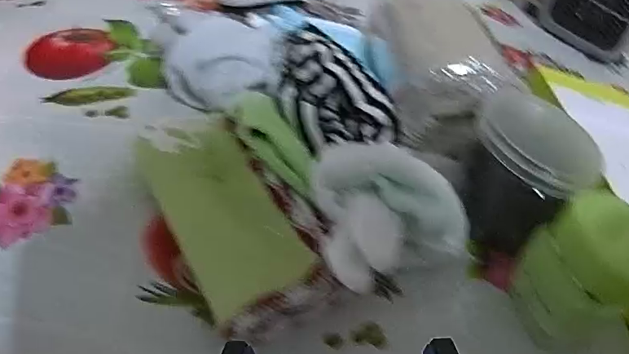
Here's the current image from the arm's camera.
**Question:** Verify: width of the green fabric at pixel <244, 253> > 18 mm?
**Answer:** Yes.

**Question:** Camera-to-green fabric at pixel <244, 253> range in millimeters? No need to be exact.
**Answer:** Approx. 178 mm.

